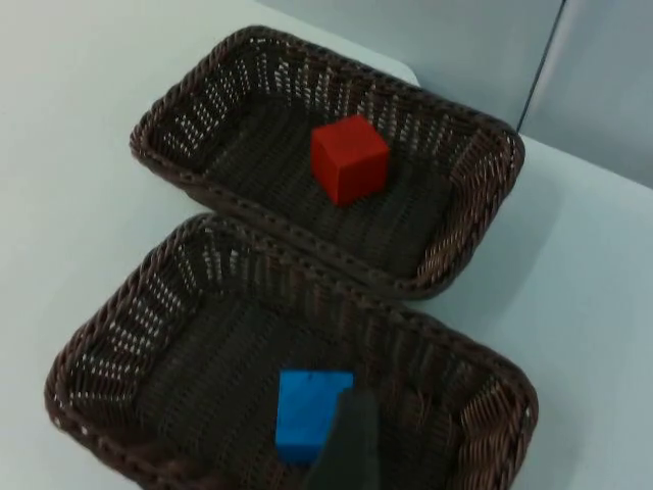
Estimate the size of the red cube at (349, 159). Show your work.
Physical size ≈ 6.7 cm
Endpoints: (334, 122), (365, 195)
Size in pixels = sqrt((365 - 334)^2 + (195 - 122)^2) = 79 px
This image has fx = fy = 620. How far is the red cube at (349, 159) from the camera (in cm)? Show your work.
Distance = focal length * physical size / size in pixels = 620 * 6.7 / 79 = 52.6 cm
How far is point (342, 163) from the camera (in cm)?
49.1
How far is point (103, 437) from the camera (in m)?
0.392
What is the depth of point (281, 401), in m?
0.404
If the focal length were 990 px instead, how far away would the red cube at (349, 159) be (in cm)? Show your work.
Distance = focal length * physical size / size in pixels = 990 * 6.7 / 79 = 84.0 cm
